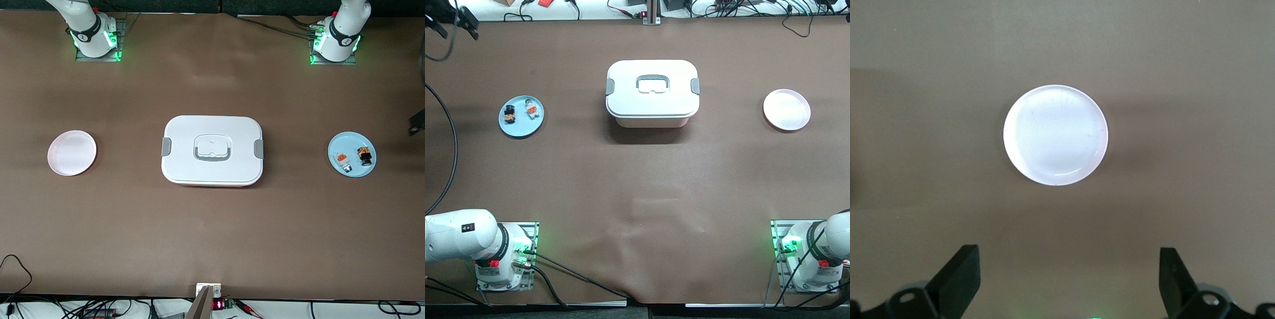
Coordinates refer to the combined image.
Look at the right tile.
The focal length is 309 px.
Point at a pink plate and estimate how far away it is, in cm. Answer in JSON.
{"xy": [1056, 135], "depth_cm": 56.5}
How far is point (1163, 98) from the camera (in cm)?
56.2
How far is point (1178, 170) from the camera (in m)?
0.601
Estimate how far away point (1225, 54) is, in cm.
54.7
